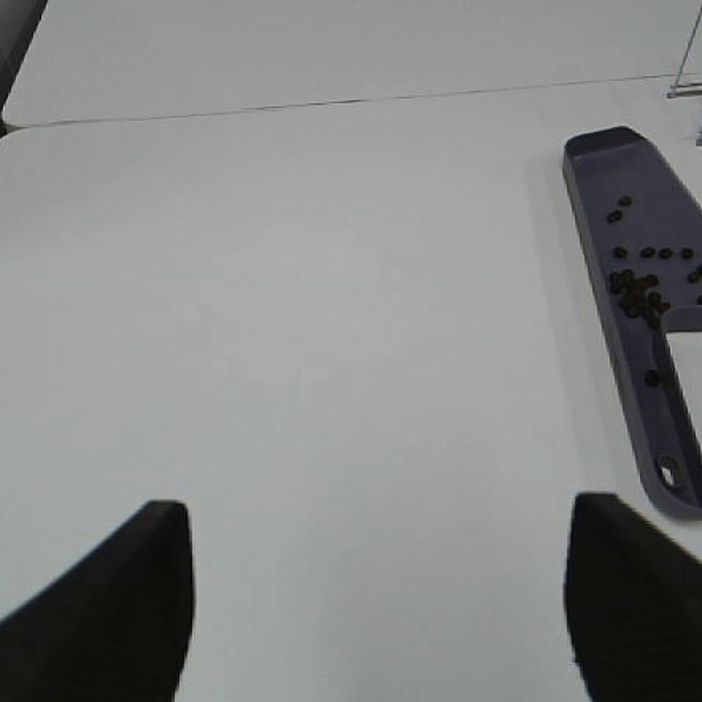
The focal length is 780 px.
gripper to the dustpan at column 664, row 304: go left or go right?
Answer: Right
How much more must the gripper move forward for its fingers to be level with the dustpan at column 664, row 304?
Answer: 14.4 inches
